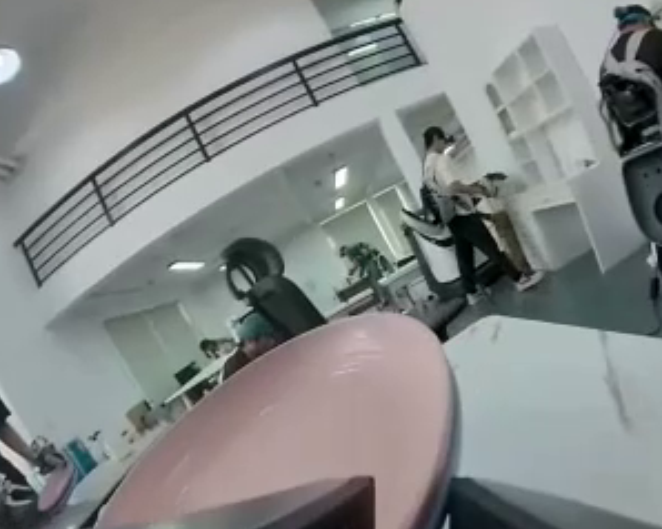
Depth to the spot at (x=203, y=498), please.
16.7 cm.

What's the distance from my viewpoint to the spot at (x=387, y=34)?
429.0 cm.

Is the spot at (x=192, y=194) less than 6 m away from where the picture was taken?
Yes.

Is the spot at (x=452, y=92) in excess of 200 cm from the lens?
Yes.

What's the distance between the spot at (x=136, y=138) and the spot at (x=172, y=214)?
122.6 cm.

